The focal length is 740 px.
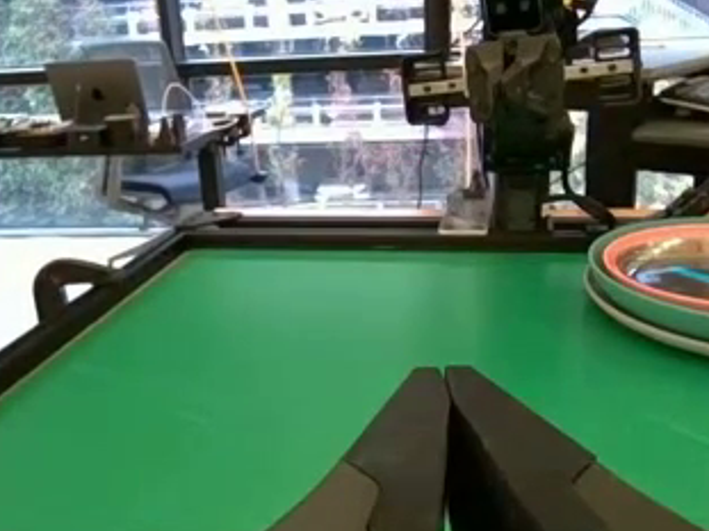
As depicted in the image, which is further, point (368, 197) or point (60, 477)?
point (368, 197)

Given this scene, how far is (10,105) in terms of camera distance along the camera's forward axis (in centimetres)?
323.8

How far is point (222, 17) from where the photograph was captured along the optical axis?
2.989 metres

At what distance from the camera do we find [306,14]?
2.932 meters

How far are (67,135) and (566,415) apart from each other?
1.879 meters

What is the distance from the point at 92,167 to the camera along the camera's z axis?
3.216 m

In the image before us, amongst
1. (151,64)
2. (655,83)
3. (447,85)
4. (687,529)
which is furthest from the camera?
(151,64)

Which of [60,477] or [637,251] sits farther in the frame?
[637,251]

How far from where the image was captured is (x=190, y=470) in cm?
42.1

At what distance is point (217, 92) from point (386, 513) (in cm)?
317.2

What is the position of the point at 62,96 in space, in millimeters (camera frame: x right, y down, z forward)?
(-881, -510, 2244)

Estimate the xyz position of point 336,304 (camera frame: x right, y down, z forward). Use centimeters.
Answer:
(-1.5, 3.4, 64.3)

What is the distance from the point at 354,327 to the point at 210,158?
174.6cm

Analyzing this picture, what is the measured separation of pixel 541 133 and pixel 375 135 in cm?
238.7

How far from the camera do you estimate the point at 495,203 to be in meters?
0.764

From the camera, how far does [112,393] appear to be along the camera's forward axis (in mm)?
512

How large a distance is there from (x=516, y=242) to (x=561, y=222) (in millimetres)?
79

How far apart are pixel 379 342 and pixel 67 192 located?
3034 millimetres

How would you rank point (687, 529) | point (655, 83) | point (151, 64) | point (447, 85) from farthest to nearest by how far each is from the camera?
point (151, 64) > point (655, 83) > point (447, 85) > point (687, 529)

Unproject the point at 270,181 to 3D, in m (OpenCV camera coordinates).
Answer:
(-0.358, -0.360, 3.168)

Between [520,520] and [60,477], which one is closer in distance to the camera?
[520,520]

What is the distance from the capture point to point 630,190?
3.476ft

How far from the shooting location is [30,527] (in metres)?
0.382
